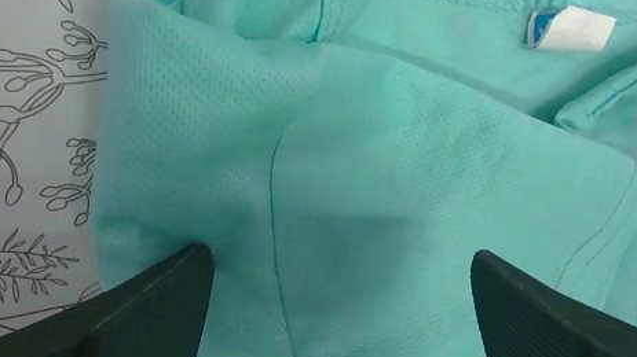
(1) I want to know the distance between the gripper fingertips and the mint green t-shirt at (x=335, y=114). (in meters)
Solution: Distance is 0.040 meters.
